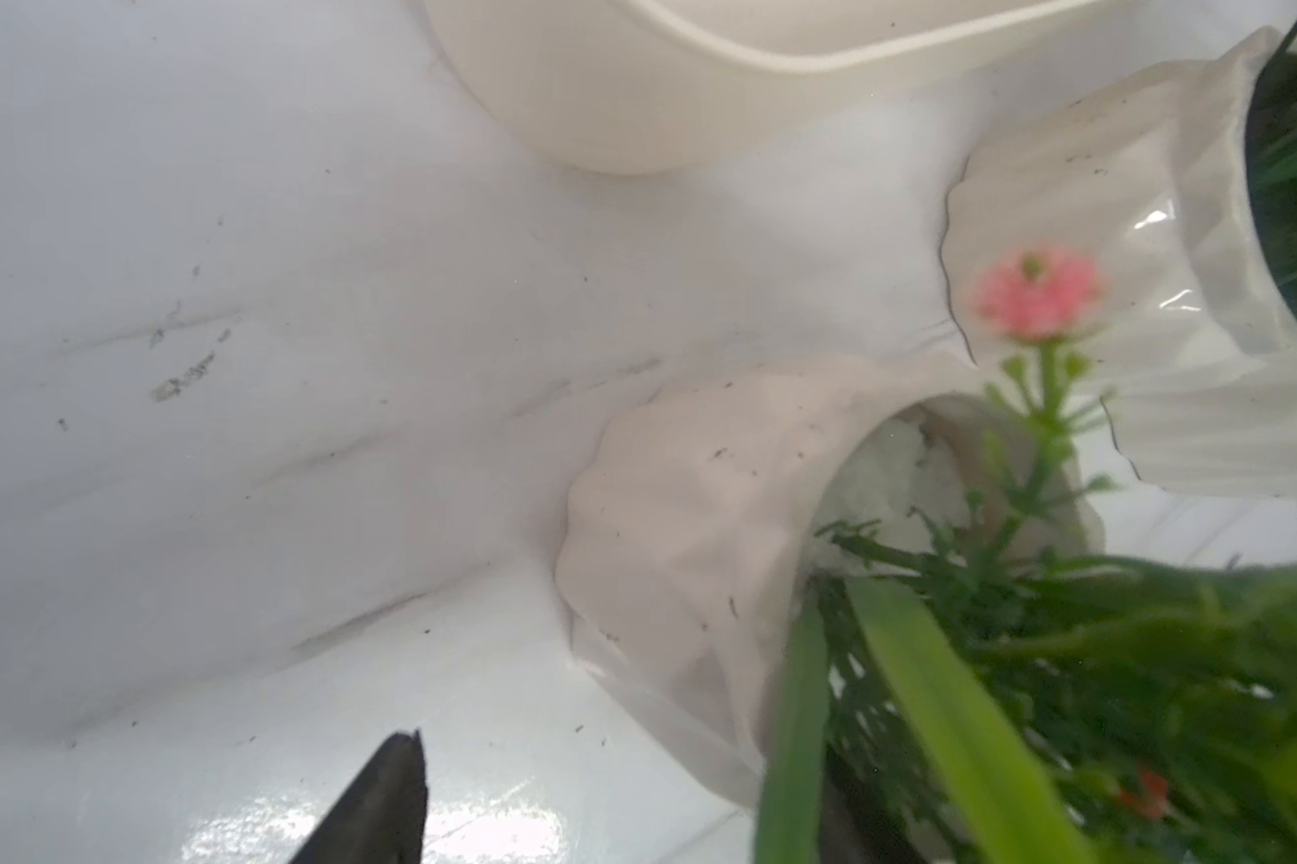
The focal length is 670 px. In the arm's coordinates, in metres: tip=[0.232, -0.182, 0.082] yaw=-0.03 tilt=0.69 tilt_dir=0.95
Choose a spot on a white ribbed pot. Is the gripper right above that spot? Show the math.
White ribbed pot: pixel (1119, 179)
Spot straight below the gripper: (485, 645)
Gap right in the picture ≈ 0.157 m
Gap up in the picture ≈ 0.112 m
Picture right, in the arm's axes = (cos(yaw), sin(yaw)) = (cos(-0.03), sin(-0.03)) = (1.000, -0.030)
Picture up, in the arm's axes = (-sin(yaw), cos(yaw)) = (0.030, 1.000)
Move = gap right · picture right + gap up · picture up = 0.157 · (1.000, -0.030) + 0.112 · (0.030, 1.000) = (0.160, 0.107) m
New position = tip + move = (0.232, -0.182) + (0.160, 0.107) = (0.392, -0.075) m
Length of the move = √(0.160² + 0.107²) = 0.192 m
Lined up (within 0.02 m)? 0.192 ≥ 0.02, so no
